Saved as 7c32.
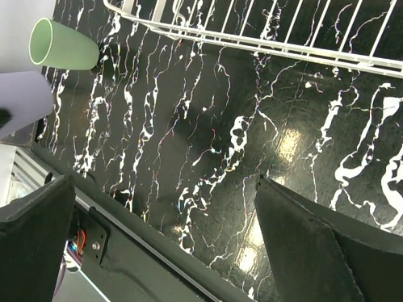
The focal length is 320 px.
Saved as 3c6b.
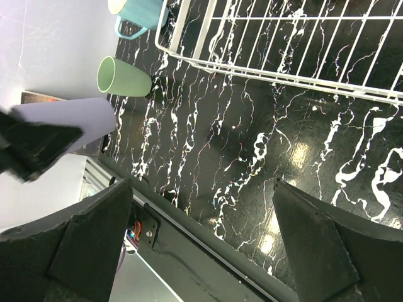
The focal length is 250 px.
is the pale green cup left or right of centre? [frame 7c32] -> Left.
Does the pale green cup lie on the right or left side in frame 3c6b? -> Left.
